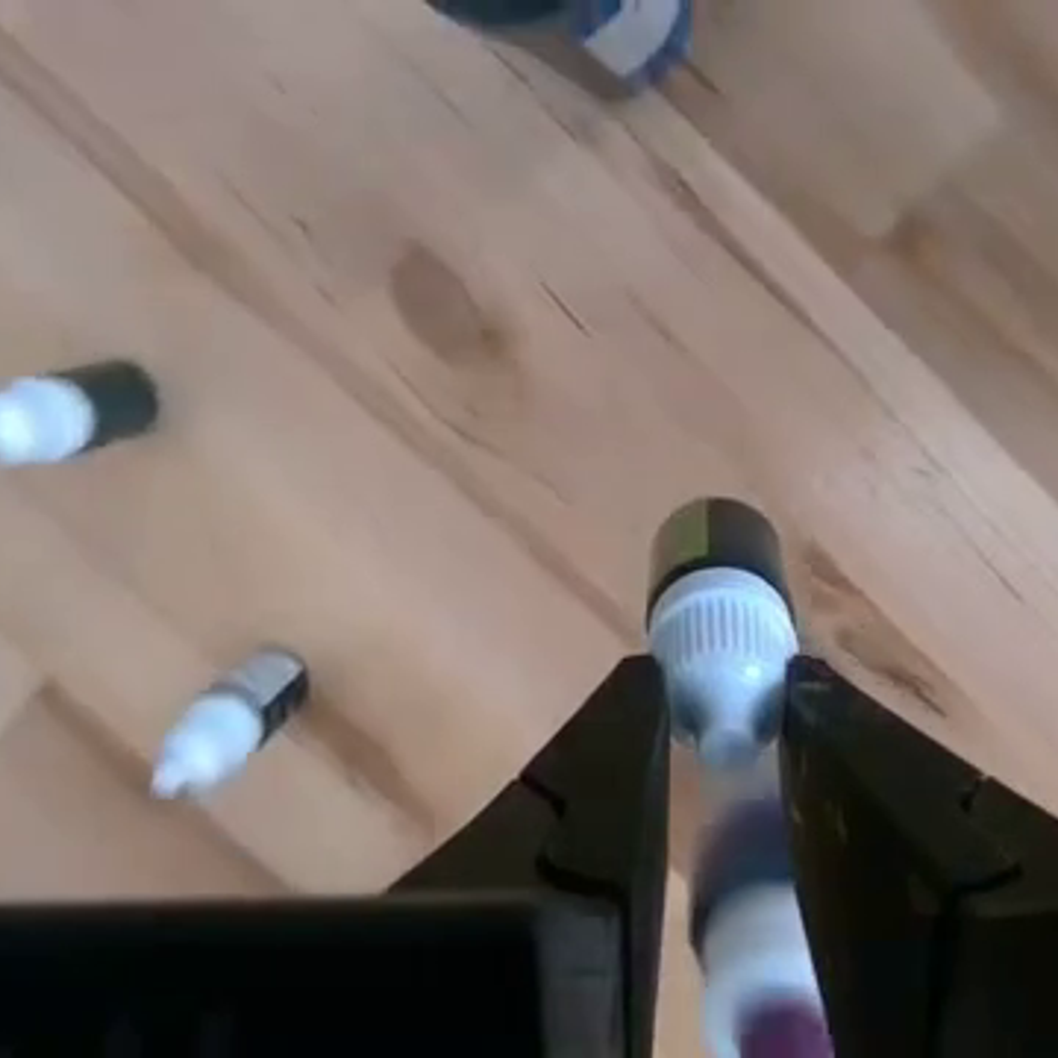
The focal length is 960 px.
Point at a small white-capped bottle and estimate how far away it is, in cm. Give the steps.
Location: (254, 700)
Edges: (157, 794), (296, 655)
Size in pixels = √((296 − 157)² + (794 − 655)²) = 197 px
Real size ≈ 4.9 cm
Depth = focal length × real size ÷ size in pixels = 960 × 4.9 ÷ 197 = 23.9 cm
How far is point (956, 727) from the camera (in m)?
0.223
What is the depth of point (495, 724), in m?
0.243
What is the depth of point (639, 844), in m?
0.068
